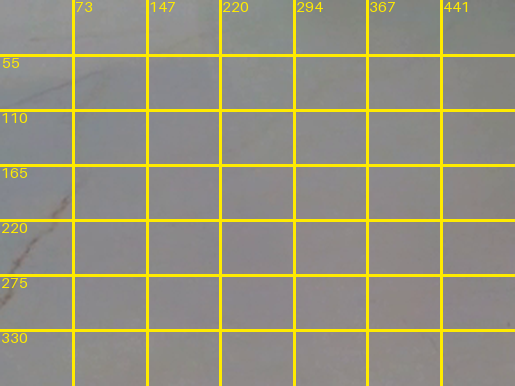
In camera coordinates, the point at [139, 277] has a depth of 20.8 centimetres.
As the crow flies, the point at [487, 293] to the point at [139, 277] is 10.0 centimetres.
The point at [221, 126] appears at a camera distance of 24.8 centimetres.
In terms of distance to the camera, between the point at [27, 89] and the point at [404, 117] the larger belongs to the point at [27, 89].
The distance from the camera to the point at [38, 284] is 21.3 centimetres.
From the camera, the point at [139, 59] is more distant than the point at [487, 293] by 11.0 centimetres.
